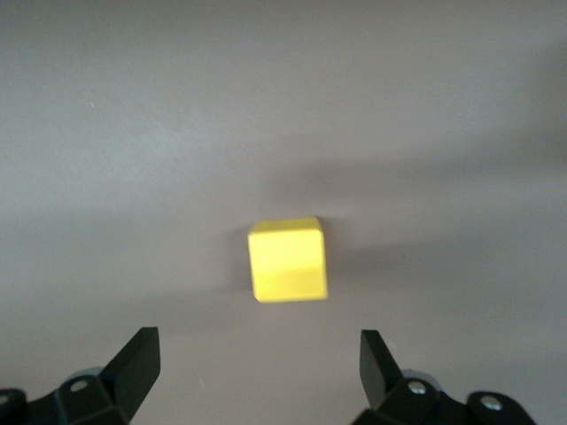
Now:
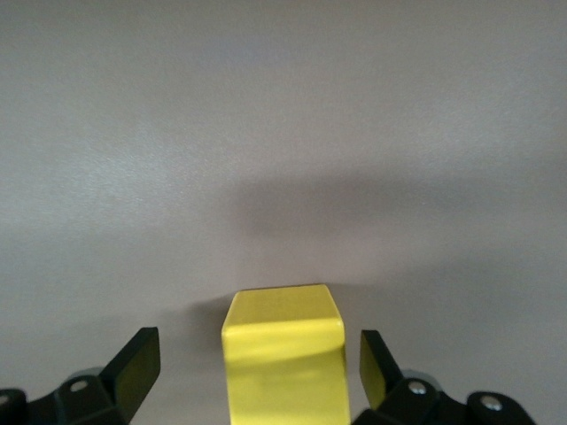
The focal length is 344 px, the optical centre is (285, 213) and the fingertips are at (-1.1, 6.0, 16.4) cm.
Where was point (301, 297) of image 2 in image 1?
[299, 221]
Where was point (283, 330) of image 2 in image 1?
[285, 234]
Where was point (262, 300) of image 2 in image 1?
[273, 222]
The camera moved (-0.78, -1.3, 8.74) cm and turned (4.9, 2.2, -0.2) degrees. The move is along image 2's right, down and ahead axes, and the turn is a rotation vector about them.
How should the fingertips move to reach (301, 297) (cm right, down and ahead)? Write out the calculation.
In image 1: (299, 221)
Lens distortion: small
With the camera's turn undone = (299, 221) rotated by (-4.9, -2.2, 0.2) degrees = (286, 251)
Shift in y = 251 − 297 = -46 px
Pixels from centre = 251 − 213 = 38 px
Depth = (focal length × move down − pixels from centre × move ahead) ÷ shift = (344 × (-1.3) − 38 × 8.74) ÷ (-46) = (-447.2 − 332.12) ÷ (-46) = -779.32 ÷ (-46) = 16.9 cm
Right of the camera = (x − centre x) × depth ÷ focal length = (301 − 285) × 16.9 ÷ 344 = 0.8 cm
Down from the camera = (y − centre y) × depth ÷ focal length = (297 − 213) × 16.9 ÷ 344 = 4.1 cm
Offset = (right, down, depth) − fingertips = (0.8, 4.1, 16.9) − (-1.1, 6.0, 16.4) = (1.9, -1.9, 0.5) cm
Between the fingers? maybe
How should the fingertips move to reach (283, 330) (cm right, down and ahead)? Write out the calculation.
In image 1: (285, 234)
Lens distortion: small
With the camera's turn undone = (285, 234) rotated by (-4.9, -2.2, 0.2) degrees = (272, 264)
Shift in y = 264 − 330 = -66 px
Pixels from centre = 264 − 213 = 51 px
Depth = (focal length × move down − pixels from centre × move ahead) ÷ shift = (344 × (-1.3) − 51 × 8.74) ÷ (-66) = (-447.2 − 445.74) ÷ (-66) = -892.94 ÷ (-66) = 13.5 cm
Right of the camera = (x − centre x) × depth ÷ focal length = (283 − 285) × 13.5 ÷ 344 = -0.1 cm
Down from the camera = (y − centre y) × depth ÷ focal length = (330 − 213) × 13.5 ÷ 344 = 4.6 cm
Offset = (right, down, depth) − fingertips = (-0.1, 4.6, 13.5) − (-1.1, 6.0, 16.4) = (1.0, -1.4, -2.9) cm
Between the fingers? maybe
